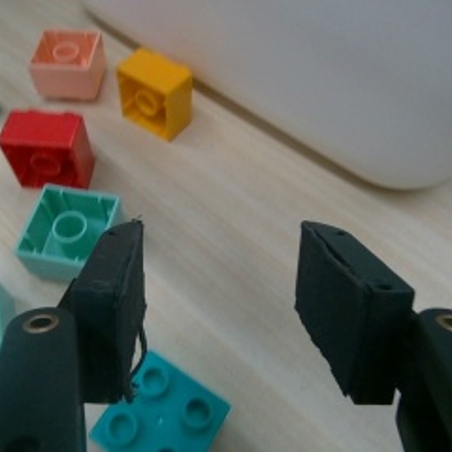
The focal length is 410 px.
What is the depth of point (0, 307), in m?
0.143
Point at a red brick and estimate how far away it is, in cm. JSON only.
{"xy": [48, 147], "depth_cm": 16.5}
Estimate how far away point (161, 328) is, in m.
0.156
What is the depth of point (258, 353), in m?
0.152
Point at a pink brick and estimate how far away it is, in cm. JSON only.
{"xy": [66, 63], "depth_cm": 20.8}
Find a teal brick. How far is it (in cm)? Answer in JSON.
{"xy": [164, 419], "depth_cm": 12.4}
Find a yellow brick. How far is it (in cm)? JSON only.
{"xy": [153, 91], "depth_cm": 18.9}
